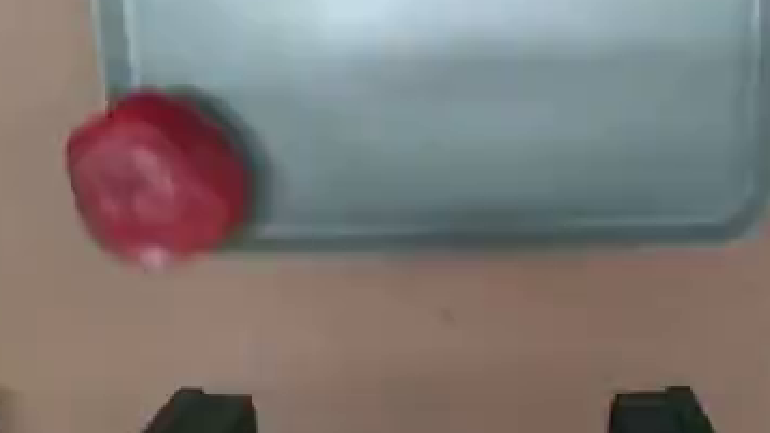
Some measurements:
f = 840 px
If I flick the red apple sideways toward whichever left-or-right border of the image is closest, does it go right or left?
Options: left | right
left
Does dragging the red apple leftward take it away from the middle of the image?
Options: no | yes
yes
